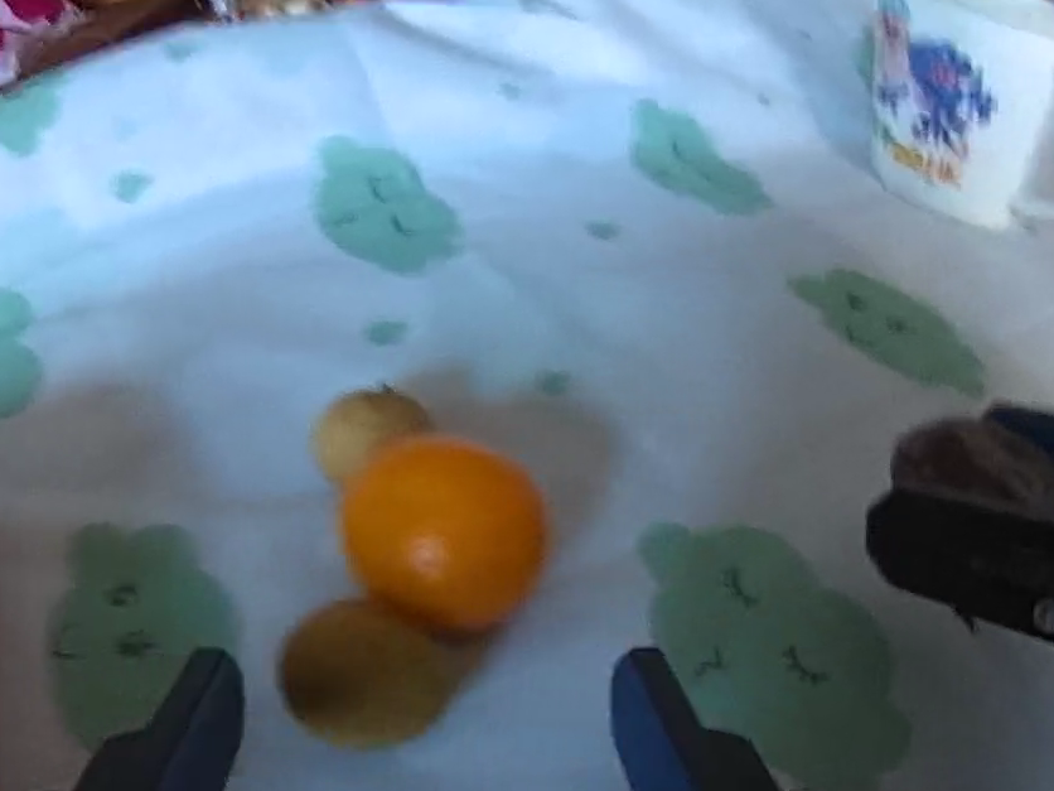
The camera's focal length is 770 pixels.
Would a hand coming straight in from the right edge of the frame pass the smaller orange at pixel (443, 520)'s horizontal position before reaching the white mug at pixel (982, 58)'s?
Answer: no
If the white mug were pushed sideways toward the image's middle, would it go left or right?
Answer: left
